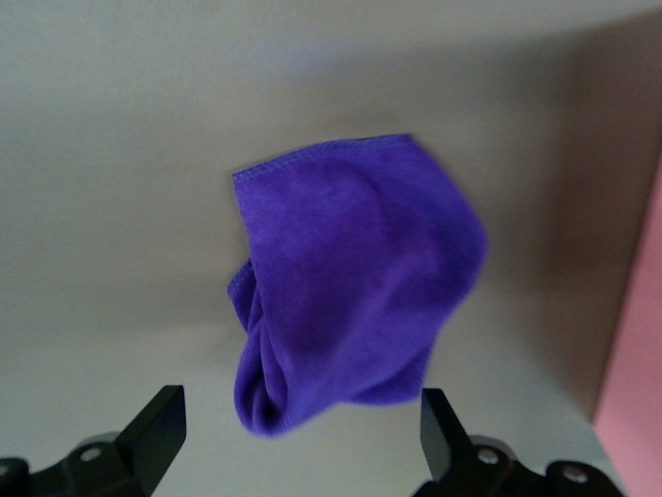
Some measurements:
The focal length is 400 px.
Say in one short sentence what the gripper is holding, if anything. The gripper is open and isn't holding anything.
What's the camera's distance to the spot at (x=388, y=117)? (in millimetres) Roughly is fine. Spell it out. one hundred ninety-five millimetres
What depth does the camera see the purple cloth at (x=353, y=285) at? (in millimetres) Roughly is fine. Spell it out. two hundred eighteen millimetres
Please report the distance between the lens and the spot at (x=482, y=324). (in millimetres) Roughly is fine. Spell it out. two hundred sixty millimetres
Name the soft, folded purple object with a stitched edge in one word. cloth
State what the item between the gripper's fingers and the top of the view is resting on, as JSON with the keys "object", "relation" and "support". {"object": "cloth", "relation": "on", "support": "pale surface"}
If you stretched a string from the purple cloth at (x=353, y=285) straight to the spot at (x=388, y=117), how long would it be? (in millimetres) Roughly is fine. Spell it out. eighty-eight millimetres
